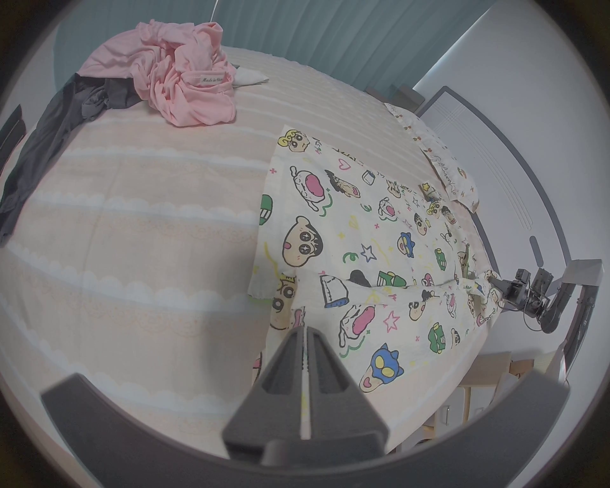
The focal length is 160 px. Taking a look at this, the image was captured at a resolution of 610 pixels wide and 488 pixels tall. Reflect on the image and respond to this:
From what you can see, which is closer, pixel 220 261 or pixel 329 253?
pixel 220 261

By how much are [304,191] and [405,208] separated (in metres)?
0.210

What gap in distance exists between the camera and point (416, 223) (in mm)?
277

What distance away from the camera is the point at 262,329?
11.7 centimetres

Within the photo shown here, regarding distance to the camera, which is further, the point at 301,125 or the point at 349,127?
the point at 349,127

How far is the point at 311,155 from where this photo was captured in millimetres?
221

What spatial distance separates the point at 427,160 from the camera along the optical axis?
583 mm

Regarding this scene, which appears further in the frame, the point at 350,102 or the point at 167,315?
the point at 350,102

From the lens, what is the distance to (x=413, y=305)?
168 millimetres

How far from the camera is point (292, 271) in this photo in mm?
142

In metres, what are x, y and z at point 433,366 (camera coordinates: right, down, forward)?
(0.181, 0.171, 0.159)

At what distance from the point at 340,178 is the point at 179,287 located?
23.4 cm

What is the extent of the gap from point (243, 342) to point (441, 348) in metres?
0.267

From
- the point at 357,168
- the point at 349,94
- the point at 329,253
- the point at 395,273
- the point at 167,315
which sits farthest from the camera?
the point at 349,94

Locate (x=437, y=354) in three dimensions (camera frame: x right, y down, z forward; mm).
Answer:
(189, 157, 166)

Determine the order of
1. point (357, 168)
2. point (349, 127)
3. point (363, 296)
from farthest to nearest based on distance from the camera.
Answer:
point (349, 127) → point (357, 168) → point (363, 296)

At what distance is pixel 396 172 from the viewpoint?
346 millimetres

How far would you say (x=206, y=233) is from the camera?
130 millimetres

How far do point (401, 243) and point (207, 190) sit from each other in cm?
26.1

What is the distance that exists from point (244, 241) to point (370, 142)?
15.88 inches

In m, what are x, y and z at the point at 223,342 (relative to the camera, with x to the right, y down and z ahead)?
(-0.059, 0.072, 0.102)

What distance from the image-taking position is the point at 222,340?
103 millimetres

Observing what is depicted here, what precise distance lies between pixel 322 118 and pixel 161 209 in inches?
14.25
